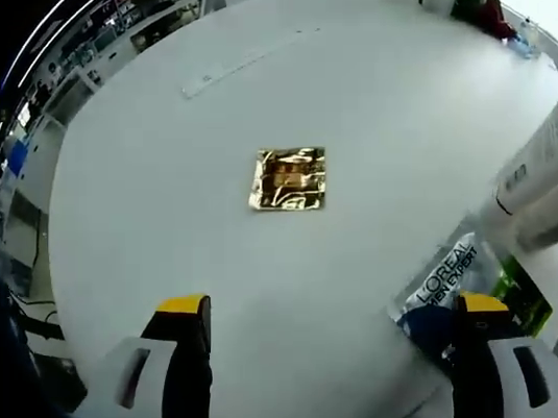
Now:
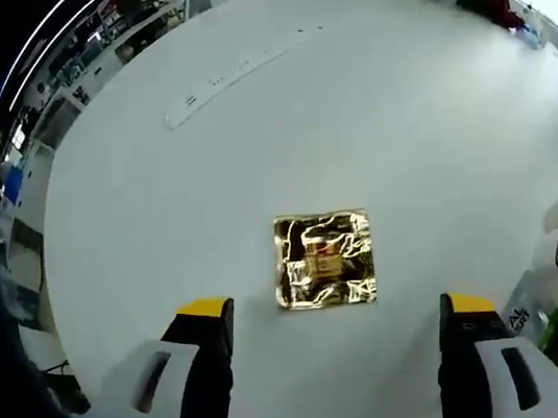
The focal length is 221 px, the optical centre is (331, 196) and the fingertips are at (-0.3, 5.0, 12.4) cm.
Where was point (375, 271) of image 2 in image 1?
[326, 186]
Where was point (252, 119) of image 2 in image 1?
[253, 91]
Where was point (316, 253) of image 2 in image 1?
[284, 170]
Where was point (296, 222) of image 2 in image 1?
[273, 152]
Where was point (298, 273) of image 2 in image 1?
[268, 185]
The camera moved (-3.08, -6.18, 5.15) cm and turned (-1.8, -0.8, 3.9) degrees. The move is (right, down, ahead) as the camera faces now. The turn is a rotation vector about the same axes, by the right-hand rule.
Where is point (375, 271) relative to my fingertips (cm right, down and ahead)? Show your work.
Same point in image 1: (326, 186)
Lens distortion: small
Without the rotation = (326, 186) rotated by (1.8, 0.8, -3.9) degrees = (328, 179)
Shift in y = 179 − 271 = -92 px
Pixels from centre = 179 − 196 = -17 px
Depth = (focal length × move down − pixels from centre × move ahead) ÷ shift = (221 × (-6.18) − (-17) × 5.15) ÷ (-92) = (-1365.78 − (-87.55)) ÷ (-92) = -1278.23 ÷ (-92) = 13.9 cm
Right of the camera ≈ 3.0 cm
Down from the camera ≈ 5.0 cm
Offset = (right, down, depth) − fingertips = (3.0, 5.0, 13.9) − (-0.3, 5.0, 12.4) = (3.3, 0.0, 1.5) cm
Would the fingertips close on that exact spot? maybe
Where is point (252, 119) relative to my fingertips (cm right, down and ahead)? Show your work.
Same point in image 1: (253, 91)
Lens distortion: too large to triangulate
Depth by eye ≈ 19.4 cm
Right of the camera ≈ -7.5 cm
Down from the camera ≈ -7.4 cm
Offset = (right, down, depth) − fingertips = (-7.5, -7.4, 19.4) − (-0.3, 5.0, 12.4) = (-7.2, -12.4, 7.0) cm
Would the fingertips close on that exact spot? no
